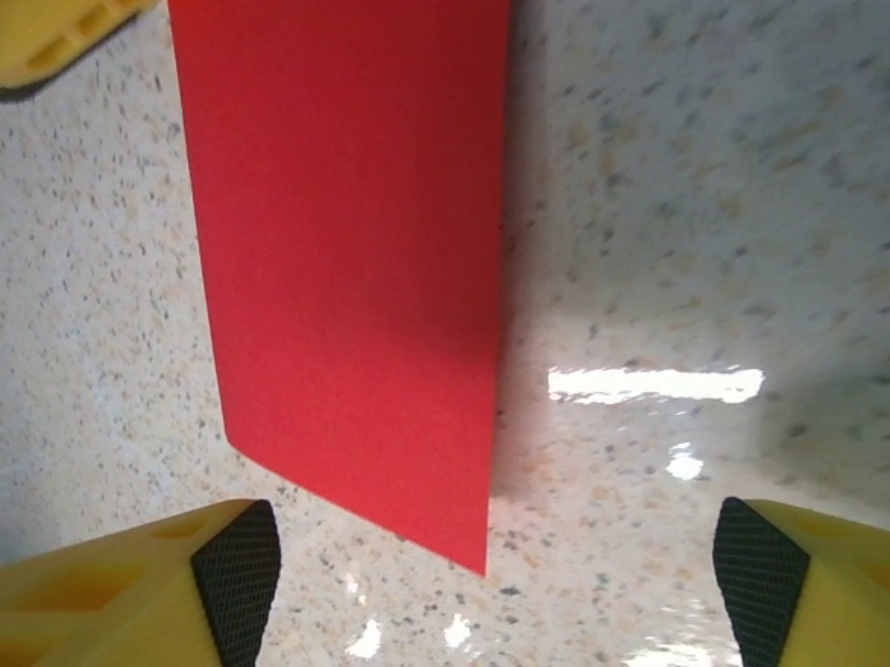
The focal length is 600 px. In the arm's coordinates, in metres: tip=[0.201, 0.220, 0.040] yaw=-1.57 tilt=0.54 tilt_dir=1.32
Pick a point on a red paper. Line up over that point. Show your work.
Red paper: pixel (342, 60)
Spot straight below the gripper: (580, 431)
Gap right in the picture ≈ -0.054 m
Gap up in the picture ≈ 0.072 m
Picture right, in the arm's axes = (cos(yaw), sin(yaw)) = (cos(-1.57), sin(-1.57)) = (0.001, -1.000)
Picture up, in the arm's axes = (-sin(yaw), cos(yaw)) = (1.000, 0.001)
Move = gap right · picture right + gap up · picture up = -0.054 · (0.001, -1.000) + 0.072 · (1.000, 0.001) = (0.072, 0.054) m
Target = tip + move = (0.201, 0.220) + (0.072, 0.054) = (0.273, 0.274) m
Distance to move = √(0.072² + 0.054²) = 0.090 m
Lined up before moving (within 0.02 m)? 0.090 ≥ 0.02, so no
